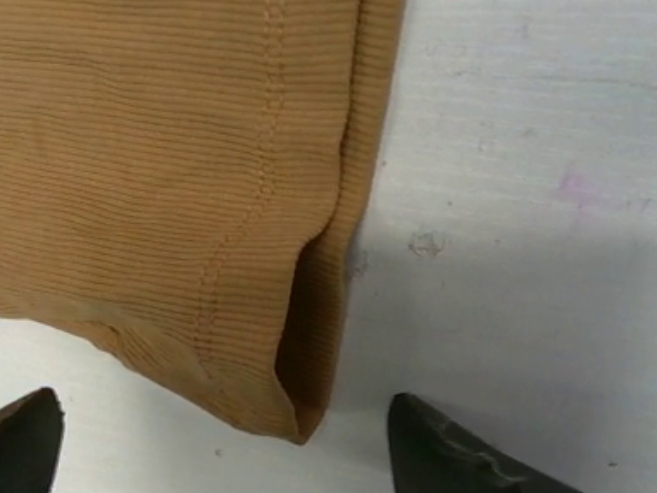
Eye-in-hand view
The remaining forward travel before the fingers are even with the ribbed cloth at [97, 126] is 5.0 cm.
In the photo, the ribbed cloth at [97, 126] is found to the left of the gripper.
